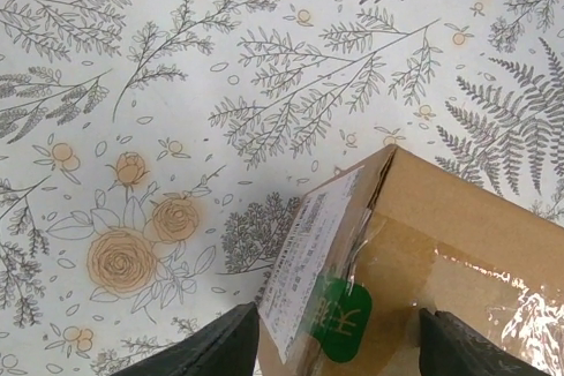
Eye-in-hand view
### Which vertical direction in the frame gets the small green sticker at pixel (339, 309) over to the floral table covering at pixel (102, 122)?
up

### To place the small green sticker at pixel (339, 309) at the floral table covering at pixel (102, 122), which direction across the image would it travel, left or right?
left

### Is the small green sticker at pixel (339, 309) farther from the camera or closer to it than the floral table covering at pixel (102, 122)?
closer

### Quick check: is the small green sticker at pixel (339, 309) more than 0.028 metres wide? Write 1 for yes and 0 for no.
0

